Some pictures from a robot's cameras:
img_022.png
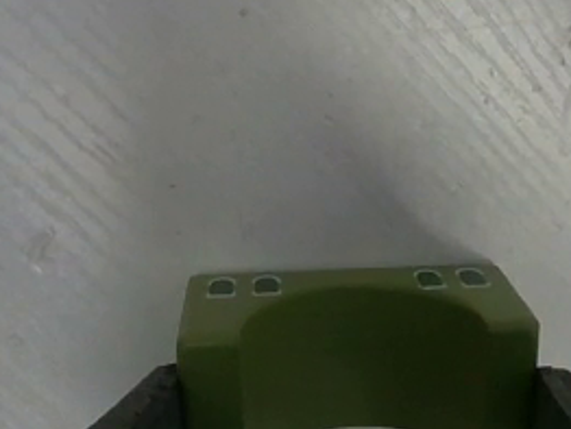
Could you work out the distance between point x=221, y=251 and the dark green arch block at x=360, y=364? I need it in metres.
0.034

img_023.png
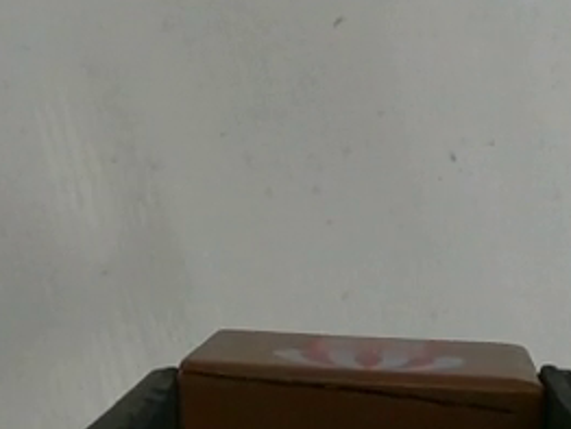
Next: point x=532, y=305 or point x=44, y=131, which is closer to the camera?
point x=44, y=131

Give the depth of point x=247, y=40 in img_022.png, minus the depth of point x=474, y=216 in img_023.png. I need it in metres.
-0.208

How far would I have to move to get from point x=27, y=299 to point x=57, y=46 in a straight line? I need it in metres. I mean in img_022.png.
0.047

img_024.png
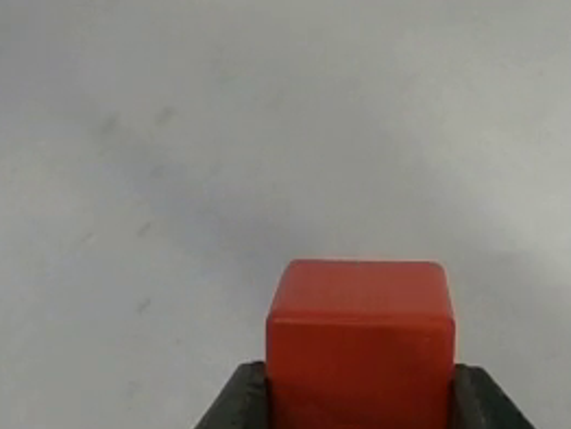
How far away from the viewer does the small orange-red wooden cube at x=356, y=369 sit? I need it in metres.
0.132

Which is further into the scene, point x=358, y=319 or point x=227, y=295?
point x=227, y=295

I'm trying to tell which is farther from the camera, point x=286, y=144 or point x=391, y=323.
point x=286, y=144

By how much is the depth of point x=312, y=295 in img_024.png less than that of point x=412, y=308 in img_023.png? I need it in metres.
0.207

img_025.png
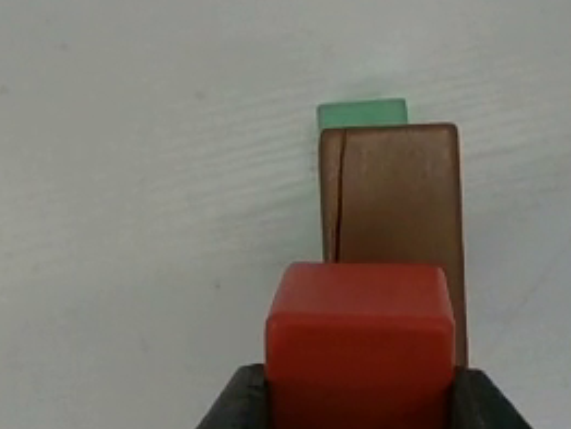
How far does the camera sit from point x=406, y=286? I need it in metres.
0.146

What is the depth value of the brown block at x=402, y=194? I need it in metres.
0.176

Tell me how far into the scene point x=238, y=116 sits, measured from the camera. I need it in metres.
0.313

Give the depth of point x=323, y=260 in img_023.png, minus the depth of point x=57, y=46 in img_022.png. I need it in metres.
0.185

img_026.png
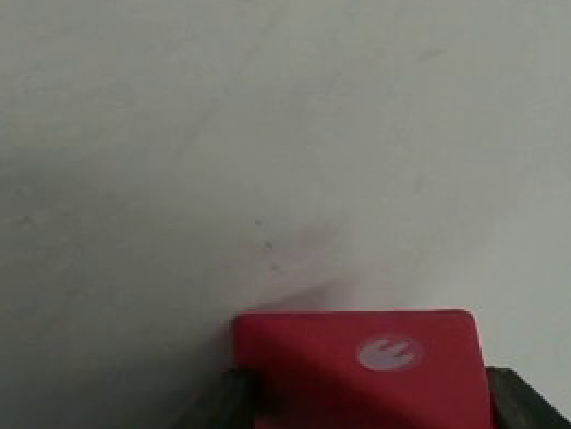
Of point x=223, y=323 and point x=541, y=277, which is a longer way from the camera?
point x=541, y=277

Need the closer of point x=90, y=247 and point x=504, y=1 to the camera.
point x=90, y=247

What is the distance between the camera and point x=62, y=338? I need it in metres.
0.121

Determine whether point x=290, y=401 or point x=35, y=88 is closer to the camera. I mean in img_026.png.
point x=35, y=88

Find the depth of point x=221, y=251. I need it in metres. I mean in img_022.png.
0.162

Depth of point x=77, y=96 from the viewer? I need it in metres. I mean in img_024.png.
0.248

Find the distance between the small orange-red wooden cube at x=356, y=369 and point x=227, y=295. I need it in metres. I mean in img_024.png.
0.115

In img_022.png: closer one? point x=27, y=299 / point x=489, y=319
point x=489, y=319

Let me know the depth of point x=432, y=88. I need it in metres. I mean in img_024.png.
0.240

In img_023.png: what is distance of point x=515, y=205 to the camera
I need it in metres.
0.365

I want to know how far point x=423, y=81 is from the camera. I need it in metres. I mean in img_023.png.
0.349

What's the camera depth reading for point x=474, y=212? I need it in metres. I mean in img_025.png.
0.309

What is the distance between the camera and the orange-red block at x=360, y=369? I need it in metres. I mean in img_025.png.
0.132

